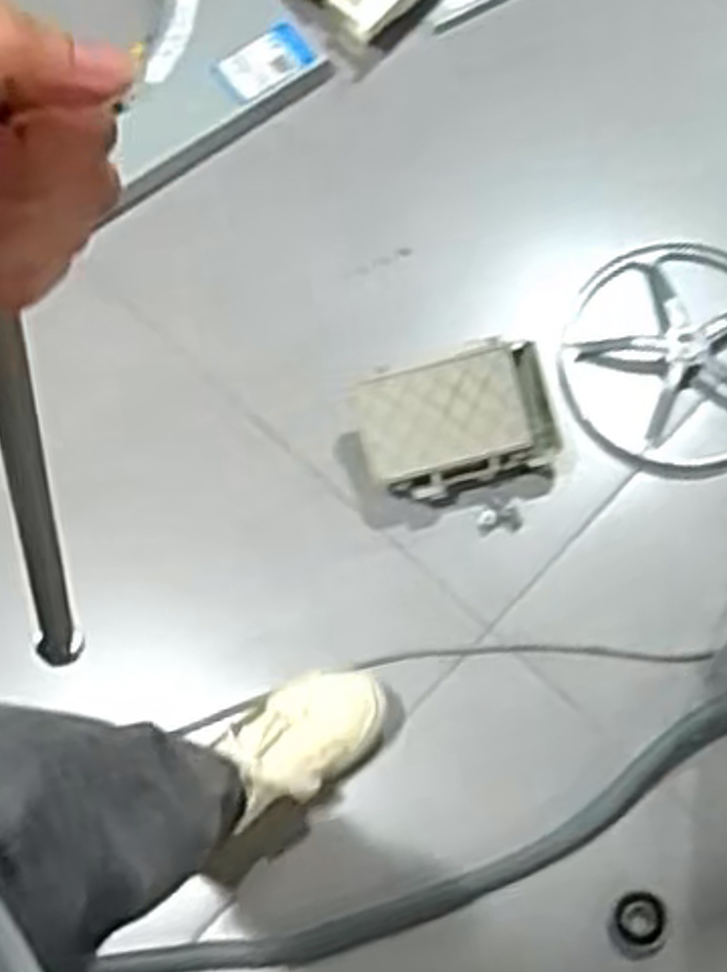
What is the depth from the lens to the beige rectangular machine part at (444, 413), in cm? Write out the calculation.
Opposite edges: (361, 453), (549, 398)
Actual size across the line of sight ≈ 21.3 cm
Size in the image = sqrt((549 - 361)^2 + (453 - 398)^2) = 196 px
Focal length ≈ 1290 px
Distance = focal length * actual size / size in the image = 1290 * 21.3 / 196 = 140.2 cm
